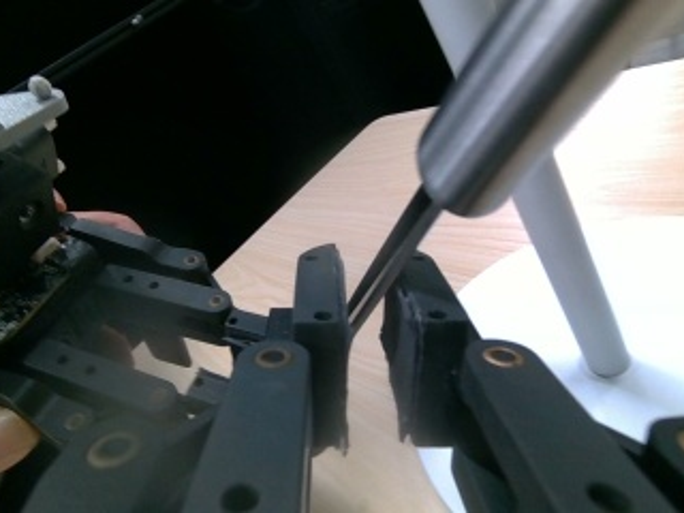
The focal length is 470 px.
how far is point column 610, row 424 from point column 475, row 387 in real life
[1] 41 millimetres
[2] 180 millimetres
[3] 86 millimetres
2
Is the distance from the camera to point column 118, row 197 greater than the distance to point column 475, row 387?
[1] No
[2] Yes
2
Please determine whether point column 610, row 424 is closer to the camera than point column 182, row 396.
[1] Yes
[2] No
2
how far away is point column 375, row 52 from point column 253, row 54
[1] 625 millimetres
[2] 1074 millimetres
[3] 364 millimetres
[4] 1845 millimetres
3
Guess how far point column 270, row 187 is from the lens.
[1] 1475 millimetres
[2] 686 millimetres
1
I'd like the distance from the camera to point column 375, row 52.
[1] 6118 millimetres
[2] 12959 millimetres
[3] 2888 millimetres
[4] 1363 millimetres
4
